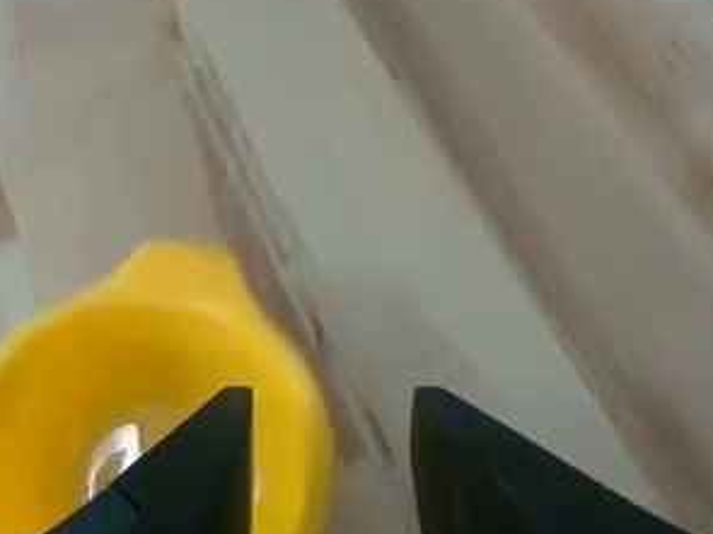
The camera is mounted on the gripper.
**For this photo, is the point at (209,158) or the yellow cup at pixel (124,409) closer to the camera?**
The yellow cup at pixel (124,409).

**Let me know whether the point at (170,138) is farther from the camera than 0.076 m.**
Yes.

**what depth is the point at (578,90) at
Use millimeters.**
189 mm.

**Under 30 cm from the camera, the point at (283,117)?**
Yes.

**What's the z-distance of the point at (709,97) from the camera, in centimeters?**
19 cm.

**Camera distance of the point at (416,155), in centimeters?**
17 cm.

